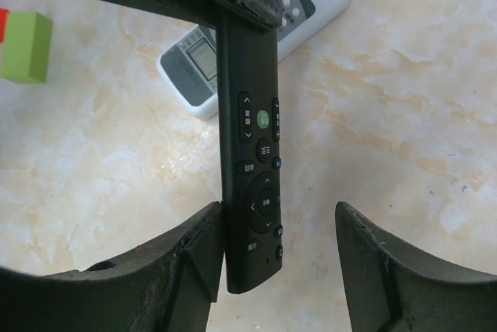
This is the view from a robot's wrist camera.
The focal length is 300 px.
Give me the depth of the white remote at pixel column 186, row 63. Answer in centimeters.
19.4 cm

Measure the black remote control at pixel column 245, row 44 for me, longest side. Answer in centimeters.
11.5 cm

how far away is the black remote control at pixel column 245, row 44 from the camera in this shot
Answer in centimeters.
12.7 cm

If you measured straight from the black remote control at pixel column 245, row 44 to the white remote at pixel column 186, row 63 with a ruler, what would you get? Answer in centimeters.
8.4 cm

